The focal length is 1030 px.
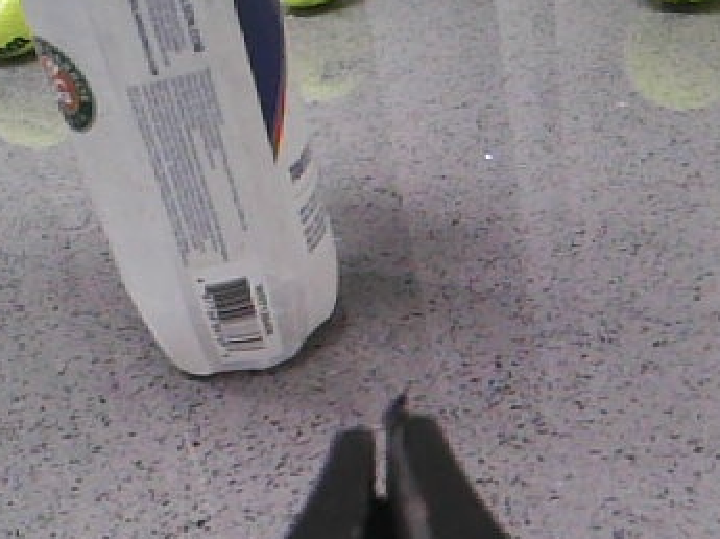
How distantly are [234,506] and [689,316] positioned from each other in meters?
0.161

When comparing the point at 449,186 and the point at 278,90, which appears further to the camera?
the point at 449,186

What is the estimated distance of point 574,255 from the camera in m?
0.384

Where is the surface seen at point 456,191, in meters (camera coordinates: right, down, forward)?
(0.041, -0.033, 0.437)

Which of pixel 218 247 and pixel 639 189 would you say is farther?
pixel 639 189

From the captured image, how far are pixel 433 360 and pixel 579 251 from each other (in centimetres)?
7.9

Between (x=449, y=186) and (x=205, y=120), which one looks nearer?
(x=205, y=120)

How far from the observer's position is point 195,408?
346 millimetres

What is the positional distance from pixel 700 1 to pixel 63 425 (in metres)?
0.412

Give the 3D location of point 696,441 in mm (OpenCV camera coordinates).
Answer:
(97, 49, 299)

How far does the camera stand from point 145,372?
366 mm

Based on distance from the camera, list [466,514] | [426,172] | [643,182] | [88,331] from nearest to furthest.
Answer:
[466,514] → [88,331] → [643,182] → [426,172]

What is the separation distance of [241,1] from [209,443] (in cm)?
13.9

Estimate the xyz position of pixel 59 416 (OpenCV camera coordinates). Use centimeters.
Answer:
(-10.2, 5.0, 35.4)

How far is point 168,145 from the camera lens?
0.973ft

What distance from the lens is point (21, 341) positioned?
1.293ft

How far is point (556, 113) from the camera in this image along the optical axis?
0.480 meters

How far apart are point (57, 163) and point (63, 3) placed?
262mm

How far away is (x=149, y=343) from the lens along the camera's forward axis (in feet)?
1.247

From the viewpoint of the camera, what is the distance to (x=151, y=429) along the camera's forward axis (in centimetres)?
34.1

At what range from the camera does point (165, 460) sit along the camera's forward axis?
32.8 cm

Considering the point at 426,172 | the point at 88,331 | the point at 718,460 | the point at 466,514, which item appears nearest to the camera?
the point at 466,514

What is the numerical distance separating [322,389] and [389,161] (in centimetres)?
15.4
